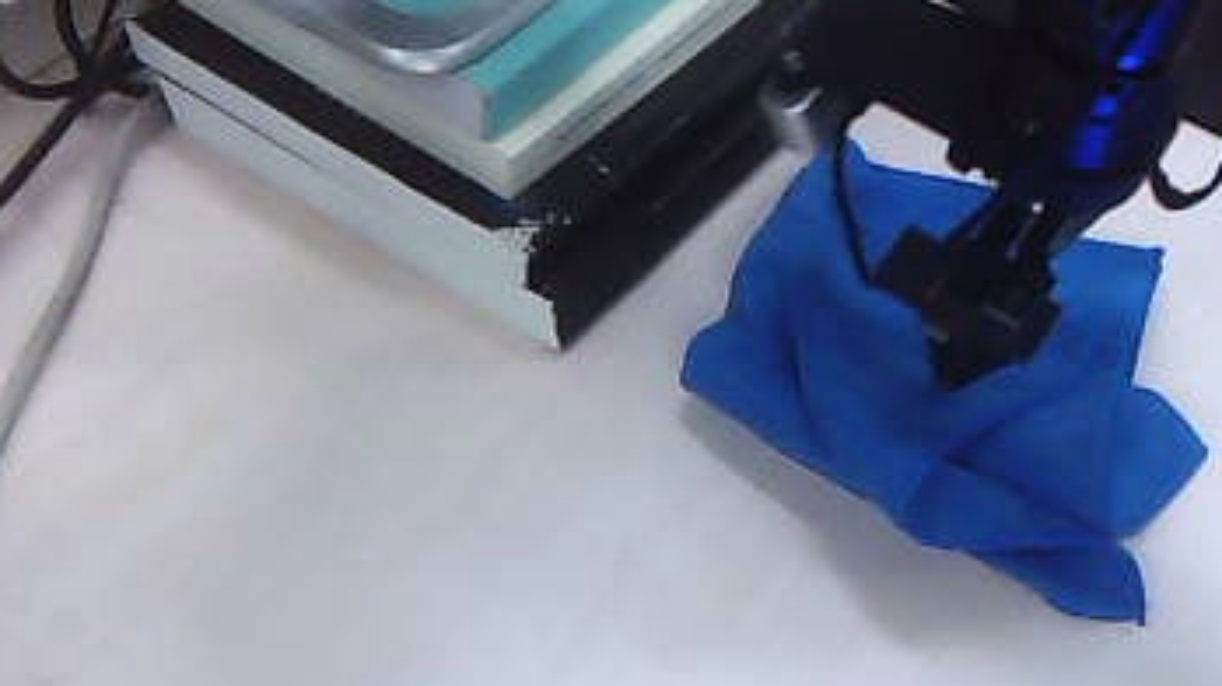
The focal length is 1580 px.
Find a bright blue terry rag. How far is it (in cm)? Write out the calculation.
Pixel: (1038, 463)
Opposite edges: (744, 256), (1196, 471)
Span in pixels = sqrt((1196 - 744)^2 + (471 - 256)^2) = 501 px
Real span: about 20.4 cm
Depth = focal length * real span / span in pixels = 1580 * 20.4 / 501 = 64.3 cm
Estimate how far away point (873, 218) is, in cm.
70.2
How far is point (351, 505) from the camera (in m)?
0.601
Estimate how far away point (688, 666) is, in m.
0.577
